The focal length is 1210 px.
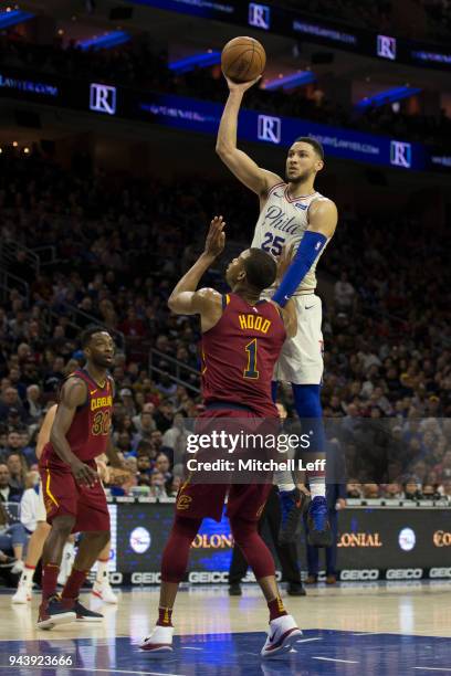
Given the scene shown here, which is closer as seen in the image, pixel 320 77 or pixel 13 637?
pixel 13 637

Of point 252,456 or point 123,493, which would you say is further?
point 123,493

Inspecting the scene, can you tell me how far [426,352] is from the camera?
27469 millimetres

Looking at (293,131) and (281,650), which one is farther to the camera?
(293,131)

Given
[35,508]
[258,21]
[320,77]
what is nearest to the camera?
[35,508]

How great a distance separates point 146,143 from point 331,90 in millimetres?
7185

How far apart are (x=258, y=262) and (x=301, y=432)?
1.25 metres

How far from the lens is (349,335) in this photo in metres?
27.0

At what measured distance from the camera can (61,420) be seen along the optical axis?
9.54 metres

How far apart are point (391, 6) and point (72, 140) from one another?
1071cm

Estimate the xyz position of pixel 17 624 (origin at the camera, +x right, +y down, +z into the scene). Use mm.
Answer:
(-1712, 2357, 9953)

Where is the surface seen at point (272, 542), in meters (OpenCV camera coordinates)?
(0.58, 2.52, 14.90)

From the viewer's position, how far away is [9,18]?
28578 millimetres

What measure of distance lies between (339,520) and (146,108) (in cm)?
1415

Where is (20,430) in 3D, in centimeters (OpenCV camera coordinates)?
(-279, 125, 1645)

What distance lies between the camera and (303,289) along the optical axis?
8.27 meters

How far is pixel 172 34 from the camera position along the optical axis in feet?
108

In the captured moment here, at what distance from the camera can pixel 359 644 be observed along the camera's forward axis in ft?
28.0

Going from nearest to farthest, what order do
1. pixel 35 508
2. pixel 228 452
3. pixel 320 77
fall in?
pixel 228 452
pixel 35 508
pixel 320 77

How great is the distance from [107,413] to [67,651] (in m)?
2.39

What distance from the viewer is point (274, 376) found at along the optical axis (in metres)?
8.39

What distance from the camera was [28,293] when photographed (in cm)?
2247

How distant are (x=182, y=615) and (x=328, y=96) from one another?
91.8 ft
